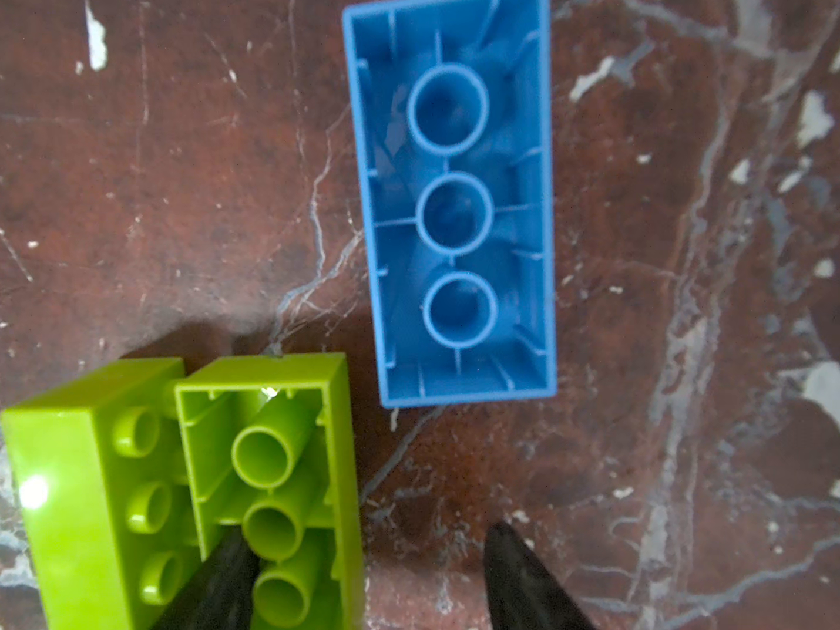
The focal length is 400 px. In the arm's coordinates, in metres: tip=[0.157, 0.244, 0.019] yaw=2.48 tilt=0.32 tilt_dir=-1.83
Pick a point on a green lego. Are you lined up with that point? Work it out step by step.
Green lego: at (272, 473)
Where the gripper would land: (360, 540)
Error right in the image ≈ -0.017 m
Error up in the image ≈ 0.021 m
Image right, in the arm's axes = (cos(yaw), sin(yaw)) = (cos(2.48), sin(2.48)) = (-0.789, 0.614)
Image up, in the arm's axes = (-sin(yaw), cos(yaw)) = (-0.614, -0.789)
Move = error right × image right + error up × image up = -0.017 × (-0.789, 0.614) + 0.021 × (-0.614, -0.789) = (0.001, -0.027) m
Goal = tip + move = (0.157, 0.244) + (0.001, -0.027) = (0.158, 0.217) m
Distance to move = √(0.001² + (-0.027)²) = 0.027 m
Lined up (within 0.02 m)? 0.027 ≥ 0.02, so no
